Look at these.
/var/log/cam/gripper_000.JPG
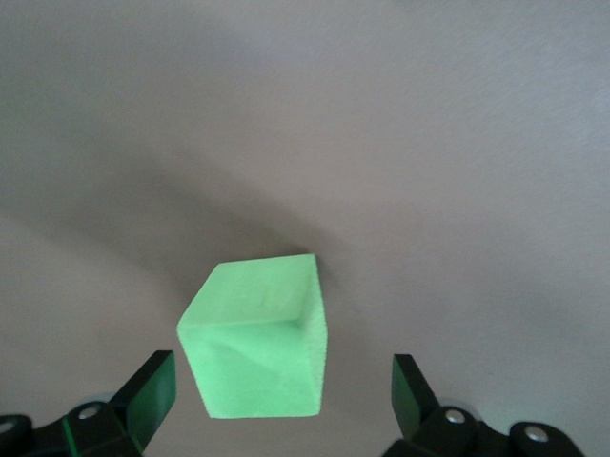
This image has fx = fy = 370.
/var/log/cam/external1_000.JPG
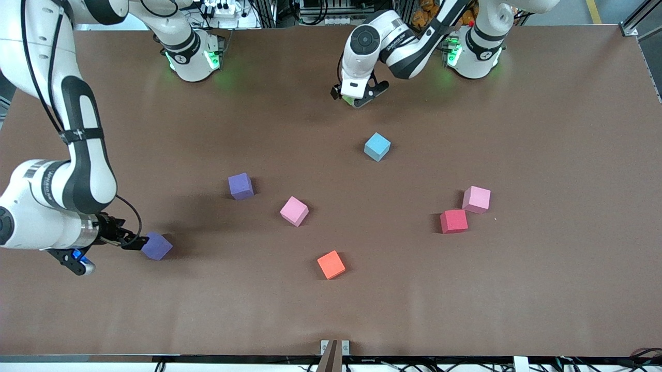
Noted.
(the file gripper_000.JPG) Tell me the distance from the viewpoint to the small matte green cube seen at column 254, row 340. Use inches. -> 6.1 in.
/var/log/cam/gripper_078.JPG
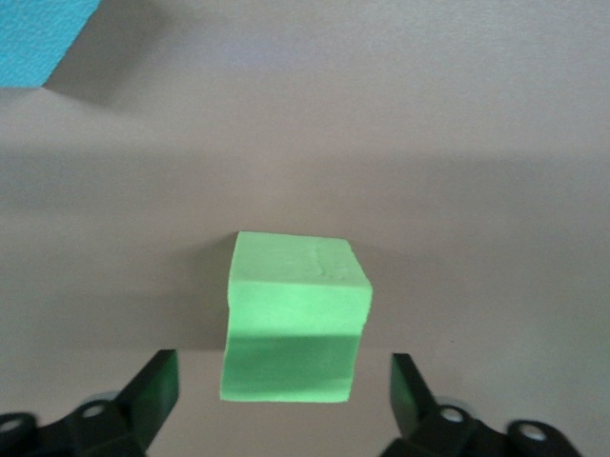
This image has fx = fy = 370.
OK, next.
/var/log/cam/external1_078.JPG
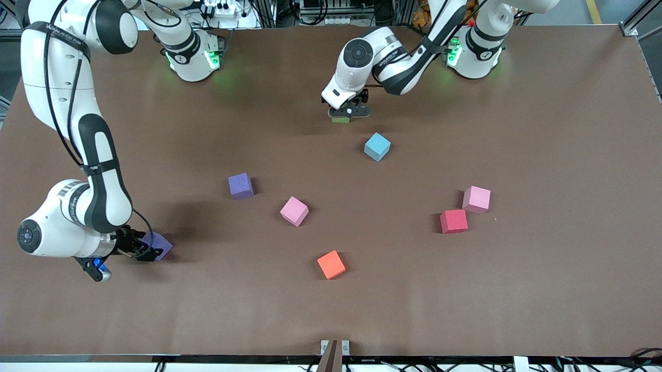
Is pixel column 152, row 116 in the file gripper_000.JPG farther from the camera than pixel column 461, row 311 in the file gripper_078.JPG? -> No.
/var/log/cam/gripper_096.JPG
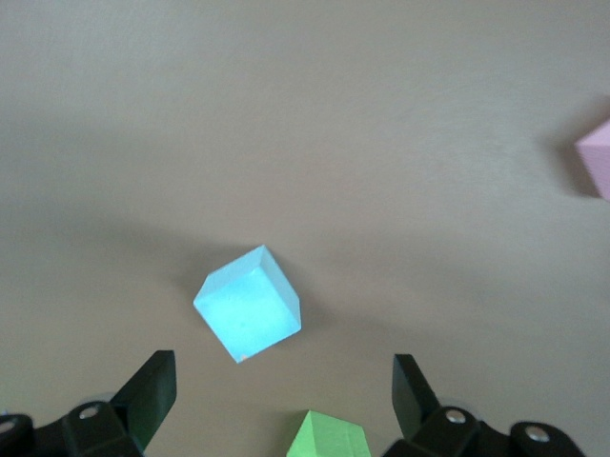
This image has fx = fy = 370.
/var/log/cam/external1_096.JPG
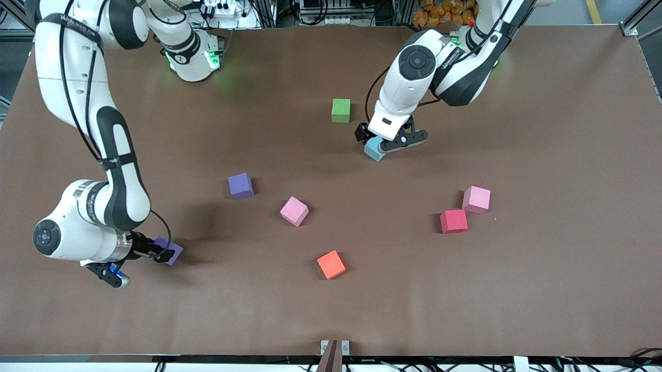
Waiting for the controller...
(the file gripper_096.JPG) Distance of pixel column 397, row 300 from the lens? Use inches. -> 13.6 in.
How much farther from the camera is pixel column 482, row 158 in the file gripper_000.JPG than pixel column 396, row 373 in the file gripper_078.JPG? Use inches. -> 1.7 in.
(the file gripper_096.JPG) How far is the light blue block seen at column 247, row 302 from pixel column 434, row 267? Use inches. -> 6.8 in.
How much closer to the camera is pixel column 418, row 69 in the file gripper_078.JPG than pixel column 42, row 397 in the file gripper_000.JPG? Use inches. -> 5.2 in.
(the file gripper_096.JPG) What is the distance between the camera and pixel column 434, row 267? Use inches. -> 13.3 in.
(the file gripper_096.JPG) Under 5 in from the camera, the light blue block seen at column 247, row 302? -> No.
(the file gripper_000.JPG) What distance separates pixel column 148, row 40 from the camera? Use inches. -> 7.1 in.
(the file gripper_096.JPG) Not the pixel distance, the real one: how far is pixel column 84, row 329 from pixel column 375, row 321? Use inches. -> 10.6 in.
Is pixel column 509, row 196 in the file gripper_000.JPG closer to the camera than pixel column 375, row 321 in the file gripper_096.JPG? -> Yes.
